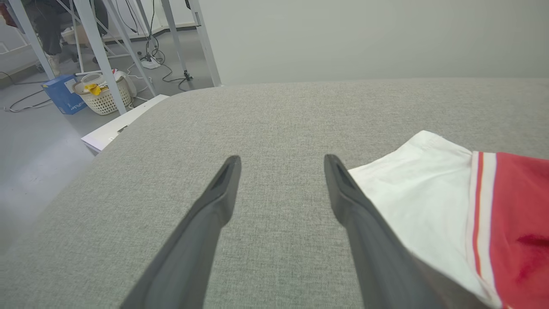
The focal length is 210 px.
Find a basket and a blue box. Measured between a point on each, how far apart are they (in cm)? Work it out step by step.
Basket: at (100, 102), depth ≈ 99.6 cm
Blue box: at (67, 100), depth ≈ 107.6 cm
Gap across the image ≈ 26.2 cm
Depth gap = 107.6 − 99.6 = 8.0 cm
Total distance = √(gap across the image² + depth gap²) = √(26.2² + 8.0²) = 27.4 cm
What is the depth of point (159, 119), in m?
0.318
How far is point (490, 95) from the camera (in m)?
0.265
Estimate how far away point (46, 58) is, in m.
1.057
